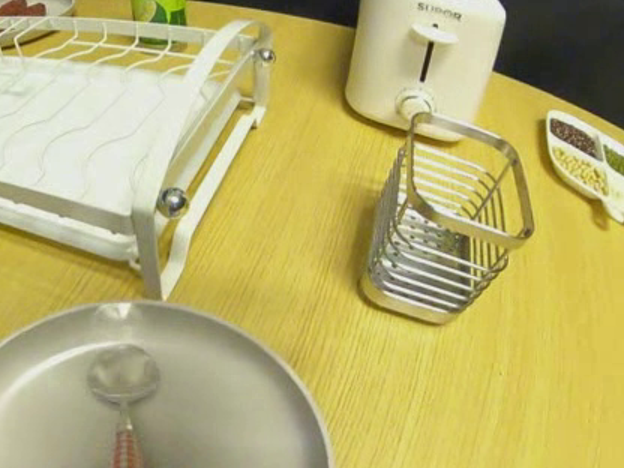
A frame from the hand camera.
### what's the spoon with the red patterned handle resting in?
the round grey pan

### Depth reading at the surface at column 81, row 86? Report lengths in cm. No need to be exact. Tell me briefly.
Approximately 42 cm.

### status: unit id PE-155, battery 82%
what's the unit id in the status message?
the unit id is PE-155.

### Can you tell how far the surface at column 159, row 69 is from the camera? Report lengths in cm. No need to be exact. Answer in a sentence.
It's roughly 46 cm from the lens.

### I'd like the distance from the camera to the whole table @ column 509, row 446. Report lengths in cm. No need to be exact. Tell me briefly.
Around 24 cm.

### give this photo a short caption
kitchen items on a wooden table

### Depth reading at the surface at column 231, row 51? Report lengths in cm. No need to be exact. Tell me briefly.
40 cm.

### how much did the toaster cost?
can't tell from the photo

